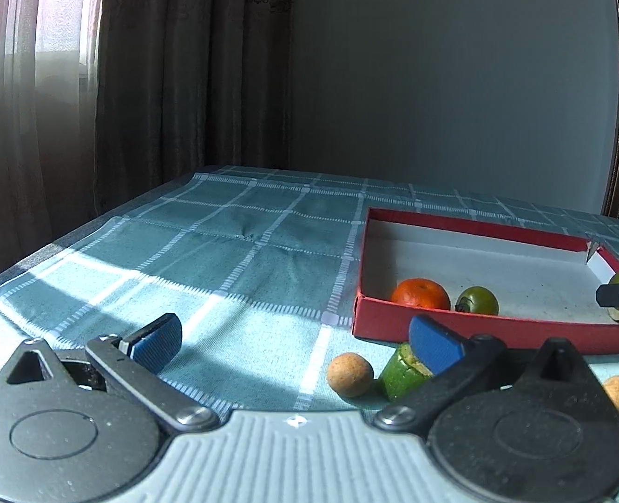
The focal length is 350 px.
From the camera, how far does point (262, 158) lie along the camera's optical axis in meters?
1.263

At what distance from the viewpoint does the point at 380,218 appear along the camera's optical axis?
391 millimetres

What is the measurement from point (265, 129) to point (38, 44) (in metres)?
0.858

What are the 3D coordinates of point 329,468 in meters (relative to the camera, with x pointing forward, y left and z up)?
(0.048, -0.004, -0.035)

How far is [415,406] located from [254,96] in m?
1.234

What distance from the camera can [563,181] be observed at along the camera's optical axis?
3.167ft

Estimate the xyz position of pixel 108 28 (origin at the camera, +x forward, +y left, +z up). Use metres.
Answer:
(0.585, 0.468, 0.516)

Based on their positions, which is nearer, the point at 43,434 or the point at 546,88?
the point at 43,434

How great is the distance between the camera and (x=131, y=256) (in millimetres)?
321

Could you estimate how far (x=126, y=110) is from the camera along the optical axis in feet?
2.426

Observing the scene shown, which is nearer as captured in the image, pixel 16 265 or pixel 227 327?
pixel 227 327

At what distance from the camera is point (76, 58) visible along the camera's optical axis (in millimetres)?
563

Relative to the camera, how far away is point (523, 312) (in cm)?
26.9

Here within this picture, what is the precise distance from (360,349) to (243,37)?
3.765 feet

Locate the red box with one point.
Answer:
[491, 330]

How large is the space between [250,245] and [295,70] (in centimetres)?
113.3

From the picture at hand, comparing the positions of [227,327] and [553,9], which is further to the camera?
[553,9]

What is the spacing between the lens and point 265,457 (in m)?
0.050
